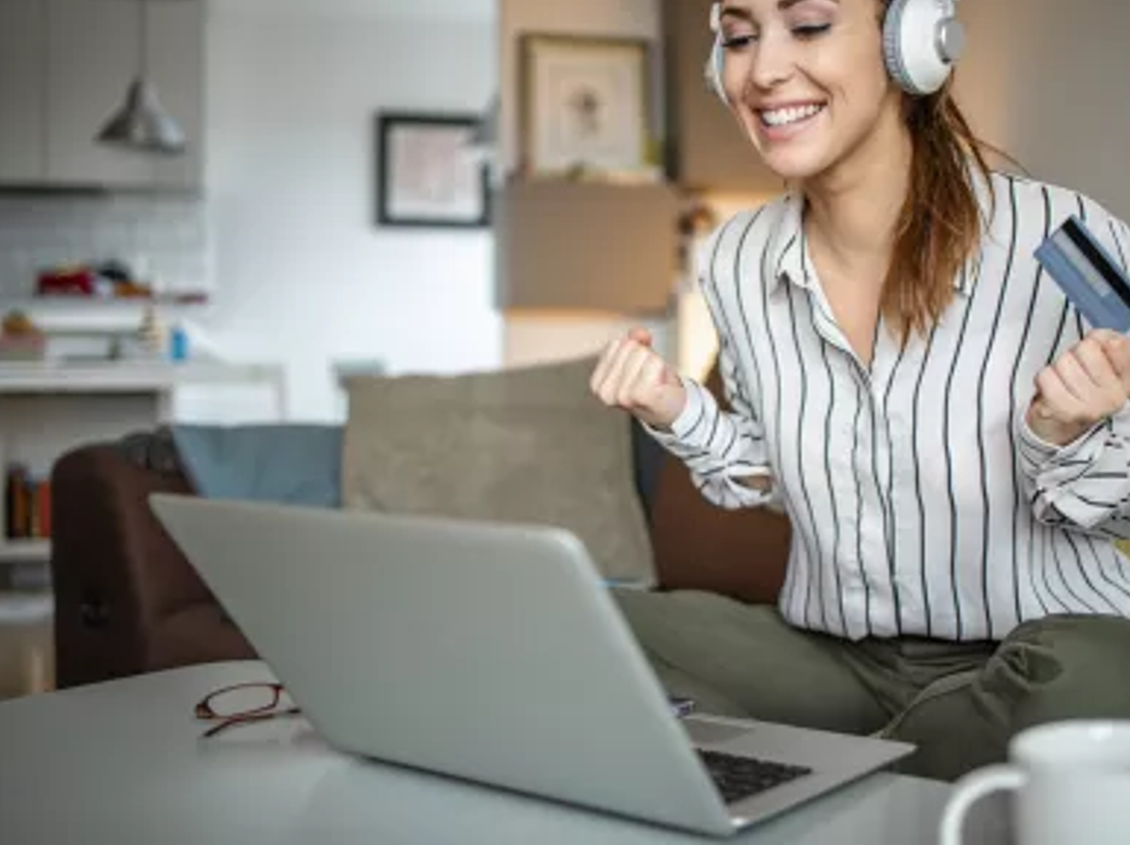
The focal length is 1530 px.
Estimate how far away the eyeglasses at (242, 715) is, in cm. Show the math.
Edges: (194, 717), (286, 693)
Physical size ≈ 7.4 cm
Size in the image = √((286 − 194)² + (717 − 693)²) = 95 px
Distance = focal length × physical size / size in the image = 1530 × 7.4 / 95 = 119.2 cm
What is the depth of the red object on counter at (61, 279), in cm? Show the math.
Edges: (34, 281), (96, 281)
Physical size ≈ 29.2 cm
Size in the image = 96 − 34 = 62 px
Distance = focal length × physical size / size in the image = 1530 × 29.2 / 62 = 720.6 cm
